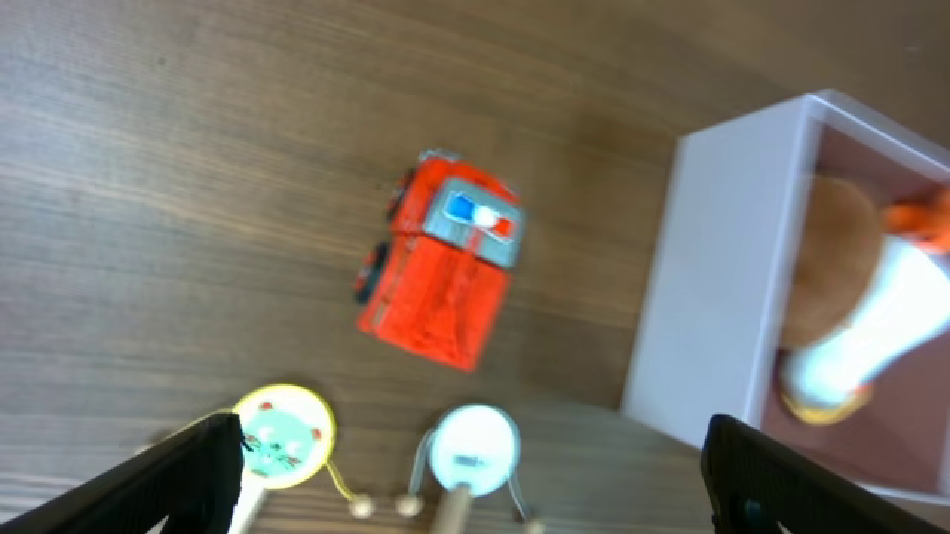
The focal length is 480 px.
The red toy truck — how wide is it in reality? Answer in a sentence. The span of the red toy truck from edge to edge is 58 millimetres.
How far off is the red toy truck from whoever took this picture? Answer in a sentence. Measured from the camera, the red toy truck is 201 millimetres away.
